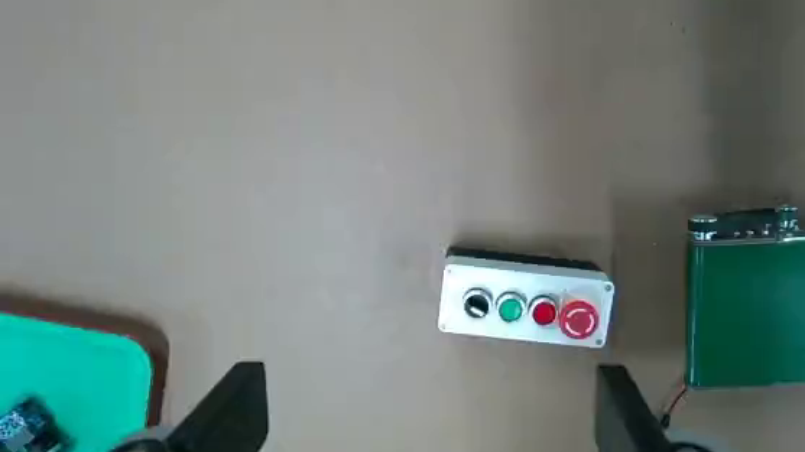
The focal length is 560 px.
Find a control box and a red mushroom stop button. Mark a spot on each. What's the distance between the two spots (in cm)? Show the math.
Control box: at (499, 295), depth ≈ 55.5 cm
Red mushroom stop button: at (580, 319), depth ≈ 54.1 cm
Offset in the image plane ≈ 8.0 cm
Depth offset = 55.5 - 54.1 = 1.4 cm
Total distance = √(offset in the image plane² + depth offset²) = √(8.0² + 1.4²) = 8.1 cm
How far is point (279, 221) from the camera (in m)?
0.61
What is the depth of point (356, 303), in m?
0.63
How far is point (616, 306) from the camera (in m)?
0.63
